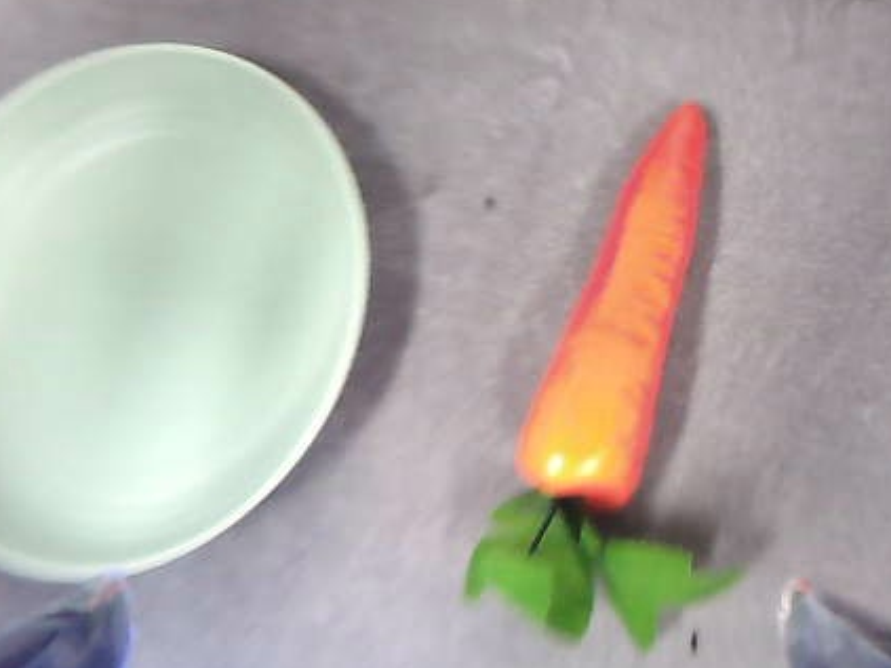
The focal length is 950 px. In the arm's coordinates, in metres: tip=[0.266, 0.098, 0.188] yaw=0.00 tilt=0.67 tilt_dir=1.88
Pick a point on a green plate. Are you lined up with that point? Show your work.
Green plate: pixel (121, 308)
Where the gripper would land if lowered straight down: (589, 646)
Gap right in the picture ≈ -0.176 m
Gap up in the picture ≈ 0.126 m
Picture right, in the arm's axes = (cos(yaw), sin(yaw)) = (cos(0.00), sin(0.00)) = (1.000, 0.000)
Picture up, in the arm's axes = (-sin(yaw), cos(yaw)) = (0.000, 1.000)
Move = gap right * picture right + gap up * picture up = -0.176 * (1.000, 0.000) + 0.126 * (0.000, 1.000) = (-0.176, 0.126) m
Goal = tip + move = (0.266, 0.098) + (-0.176, 0.126) = (0.090, 0.224) m
Length of the move = sqrt((-0.176)^2 + 0.126^2) = 0.216 m
Lined up (within 0.02 m)? 0.216 >= 0.02, so no
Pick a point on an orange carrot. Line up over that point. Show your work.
Orange carrot: pixel (588, 424)
Where the gripper would land if lowered straight down: (589, 646)
Gap right in the picture ≈ 0.005 m
Gap up in the picture ≈ 0.063 m
Picture right, in the arm's axes = (cos(yaw), sin(yaw)) = (cos(0.00), sin(0.00)) = (1.000, 0.000)
Picture up, in the arm's axes = (-sin(yaw), cos(yaw)) = (0.000, 1.000)
Move = gap right * picture right + gap up * picture up = 0.005 * (1.000, 0.000) + 0.063 * (0.000, 1.000) = (0.005, 0.063) m
Goal = tip + move = (0.266, 0.098) + (0.005, 0.063) = (0.271, 0.161) m
Length of the move = sqrt(0.005^2 + 0.063^2) = 0.063 m
Already lined up (within 0.02 m)? 0.063 >= 0.02, so no
